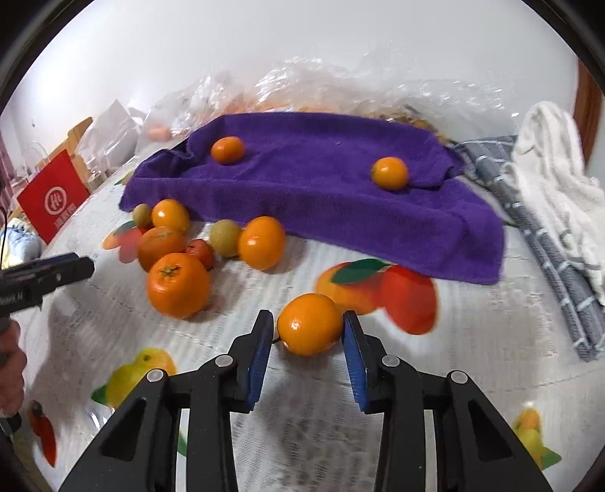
**Estimate the small orange seen at [309, 325]'s real width, not how big it looks in the image. Roughly is fine.**
It's about 3 cm across.

**Let me know the depth of the grey checked cloth. Roughly is fine.**
Approximately 22 cm.

**How far away does the purple towel sit from the point where this was shot? Roughly is fine.**
Estimated at 23 cm.

